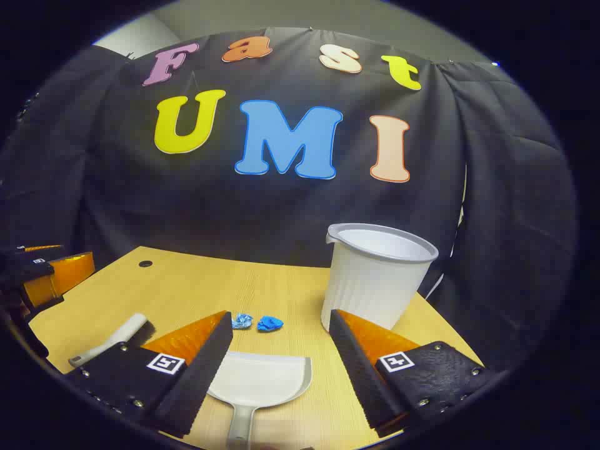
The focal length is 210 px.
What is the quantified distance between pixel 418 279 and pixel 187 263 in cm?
64.9

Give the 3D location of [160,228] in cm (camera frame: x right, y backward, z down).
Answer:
(-53.2, -63.0, 1.2)

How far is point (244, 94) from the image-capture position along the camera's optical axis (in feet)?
1.786

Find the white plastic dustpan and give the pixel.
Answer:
(261, 381)

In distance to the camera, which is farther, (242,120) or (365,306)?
(242,120)

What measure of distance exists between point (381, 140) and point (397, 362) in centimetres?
75.1

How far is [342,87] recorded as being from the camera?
1.850 feet

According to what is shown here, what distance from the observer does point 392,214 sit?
0.707m

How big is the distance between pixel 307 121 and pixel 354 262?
54.5 cm

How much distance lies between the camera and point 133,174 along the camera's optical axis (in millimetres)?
561

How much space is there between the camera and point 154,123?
0.525 metres

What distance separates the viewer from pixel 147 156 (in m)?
0.556

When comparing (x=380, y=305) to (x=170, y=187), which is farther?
(x=170, y=187)

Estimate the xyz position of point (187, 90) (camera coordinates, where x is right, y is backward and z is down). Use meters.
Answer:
(-0.416, -0.510, -0.601)

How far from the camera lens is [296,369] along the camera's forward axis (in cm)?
26.6

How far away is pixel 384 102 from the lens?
1.925ft

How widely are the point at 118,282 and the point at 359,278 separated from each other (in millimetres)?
613
